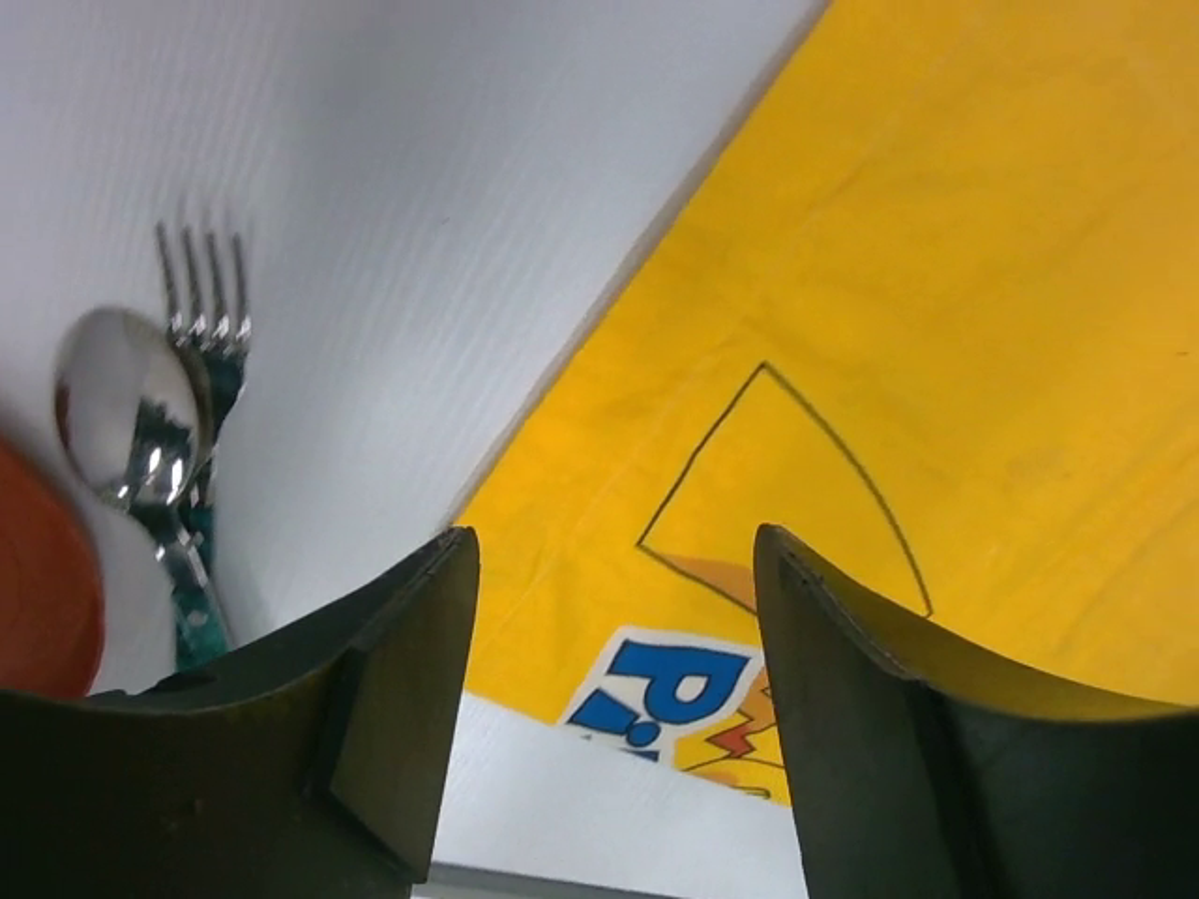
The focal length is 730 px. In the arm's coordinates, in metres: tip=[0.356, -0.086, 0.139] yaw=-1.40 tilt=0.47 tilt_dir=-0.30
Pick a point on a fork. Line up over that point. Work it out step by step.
Fork: pixel (207, 332)
Spot straight below the gripper: (539, 354)
Offset right in the picture ≈ -0.106 m
Offset up in the picture ≈ 0.015 m
Picture right, in the arm's axes = (cos(yaw), sin(yaw)) = (cos(-1.40), sin(-1.40)) = (0.170, -0.985)
Picture up, in the arm's axes = (-sin(yaw), cos(yaw)) = (0.985, 0.170)
Move = offset right × picture right + offset up × picture up = -0.106 × (0.170, -0.985) + 0.015 × (0.985, 0.170) = (-0.003, 0.107) m
Goal = tip + move = (0.356, -0.086) + (-0.003, 0.107) = (0.353, 0.021) m
Length of the move = √((-0.003)² + 0.107²) = 0.107 m
Lined up already (within 0.02 m)? 0.107 ≥ 0.02, so no
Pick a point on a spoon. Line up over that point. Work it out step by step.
Spoon: pixel (132, 411)
Spot straight below the gripper: (539, 354)
Offset right in the picture ≈ -0.136 m
Offset up in the picture ≈ -0.009 m
Picture right, in the arm's axes = (cos(yaw), sin(yaw)) = (cos(-1.40), sin(-1.40)) = (0.170, -0.985)
Picture up, in the arm's axes = (-sin(yaw), cos(yaw)) = (0.985, 0.170)
Move = offset right × picture right + offset up × picture up = -0.136 × (0.170, -0.985) + (-0.009) × (0.985, 0.170) = (-0.032, 0.132) m
Goal = tip + move = (0.356, -0.086) + (-0.032, 0.132) = (0.324, 0.046) m
Length of the move = √((-0.032)² + 0.132²) = 0.136 m
Lined up already (within 0.02 m)? 0.136 ≥ 0.02, so no
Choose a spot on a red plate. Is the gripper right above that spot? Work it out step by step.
Red plate: pixel (51, 604)
Spot straight below the gripper: (539, 354)
Offset right in the picture ≈ -0.179 m
Offset up in the picture ≈ -0.077 m
Picture right, in the arm's axes = (cos(yaw), sin(yaw)) = (cos(-1.40), sin(-1.40)) = (0.170, -0.985)
Picture up, in the arm's axes = (-sin(yaw), cos(yaw)) = (0.985, 0.170)
Move = offset right × picture right + offset up × picture up = -0.179 × (0.170, -0.985) + (-0.077) × (0.985, 0.170) = (-0.106, 0.163) m
Goal = tip + move = (0.356, -0.086) + (-0.106, 0.163) = (0.250, 0.077) m
Length of the move = √((-0.106)² + 0.163²) = 0.194 m
Lined up (within 0.02 m)? 0.194 ≥ 0.02, so no
